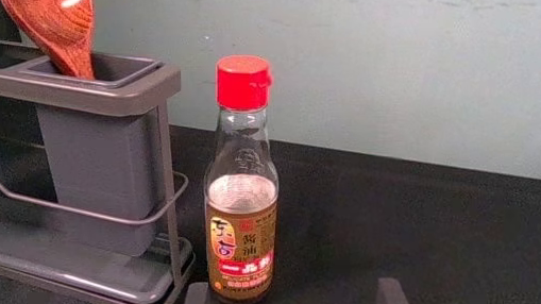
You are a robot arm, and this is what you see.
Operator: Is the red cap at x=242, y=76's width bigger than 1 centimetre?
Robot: Yep.
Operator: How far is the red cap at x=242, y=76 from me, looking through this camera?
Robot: 8.9 inches.
